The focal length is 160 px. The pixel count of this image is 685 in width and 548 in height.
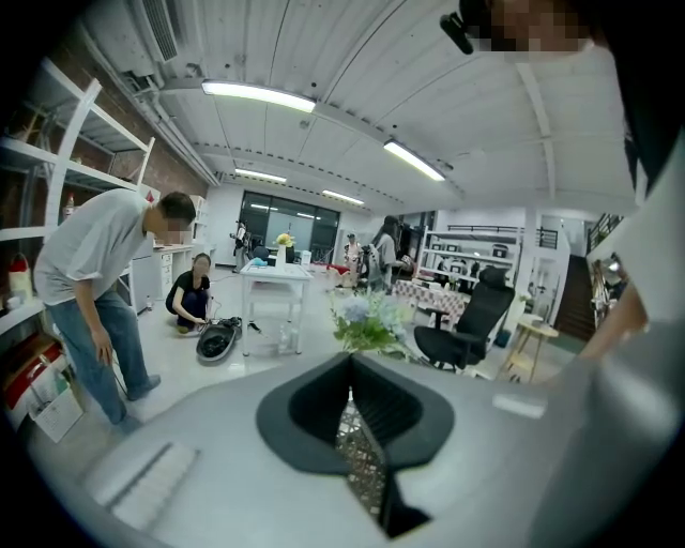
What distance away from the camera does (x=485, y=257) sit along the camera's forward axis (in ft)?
7.536

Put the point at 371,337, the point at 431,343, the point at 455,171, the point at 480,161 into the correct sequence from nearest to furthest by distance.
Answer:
the point at 371,337 → the point at 431,343 → the point at 480,161 → the point at 455,171

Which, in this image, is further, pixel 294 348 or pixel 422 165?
pixel 422 165

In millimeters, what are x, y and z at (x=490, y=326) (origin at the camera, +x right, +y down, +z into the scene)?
(1084, 405, 949)

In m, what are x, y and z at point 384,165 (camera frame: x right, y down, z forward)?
(0.736, -2.126, 2.777)

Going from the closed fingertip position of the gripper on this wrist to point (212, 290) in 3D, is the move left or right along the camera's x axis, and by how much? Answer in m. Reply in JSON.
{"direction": "left", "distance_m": 2.517}

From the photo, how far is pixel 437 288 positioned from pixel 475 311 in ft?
2.978

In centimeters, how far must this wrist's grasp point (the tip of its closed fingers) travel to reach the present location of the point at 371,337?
25.3

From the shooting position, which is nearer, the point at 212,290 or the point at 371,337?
the point at 371,337

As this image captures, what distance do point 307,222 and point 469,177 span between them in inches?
167.21

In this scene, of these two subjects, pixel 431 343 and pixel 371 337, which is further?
pixel 431 343

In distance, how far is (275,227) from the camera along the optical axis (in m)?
4.503

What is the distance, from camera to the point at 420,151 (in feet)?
6.883

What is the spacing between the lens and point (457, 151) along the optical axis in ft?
5.912

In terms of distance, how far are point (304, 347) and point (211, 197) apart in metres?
5.015

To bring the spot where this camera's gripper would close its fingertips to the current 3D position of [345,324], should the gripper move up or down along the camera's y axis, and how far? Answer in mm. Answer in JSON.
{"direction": "down", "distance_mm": 60}

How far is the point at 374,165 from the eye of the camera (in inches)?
112.40

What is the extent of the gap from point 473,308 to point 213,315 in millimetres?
2965

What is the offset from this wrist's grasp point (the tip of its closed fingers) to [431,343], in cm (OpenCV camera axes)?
(66.3, 49.8, 102.8)

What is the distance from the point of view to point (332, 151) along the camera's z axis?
257.7cm

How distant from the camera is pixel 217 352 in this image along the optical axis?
112.4 centimetres

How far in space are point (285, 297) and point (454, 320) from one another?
7.297 feet

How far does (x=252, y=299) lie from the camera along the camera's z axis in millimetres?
1213

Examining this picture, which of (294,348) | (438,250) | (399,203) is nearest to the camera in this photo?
(294,348)

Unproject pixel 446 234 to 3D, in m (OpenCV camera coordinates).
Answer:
(2.112, -0.822, 3.063)

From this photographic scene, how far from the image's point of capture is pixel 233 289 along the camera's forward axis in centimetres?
278.2

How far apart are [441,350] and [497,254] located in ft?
7.815
